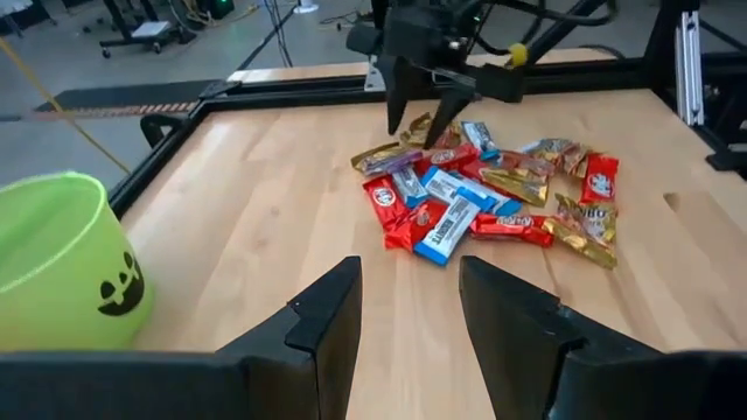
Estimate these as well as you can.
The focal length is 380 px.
[request] left or right: which way does the green bucket near 76,292 go to reach the candy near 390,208?
[reply] right
[request] For the candy to reach the green bucket near 76,292, which depth direction relative to the camera is needed: farther or closer?
[reply] closer
[request] For moving the candy to the green bucket near 76,292, state the direction in the image: up or down.
[reply] down
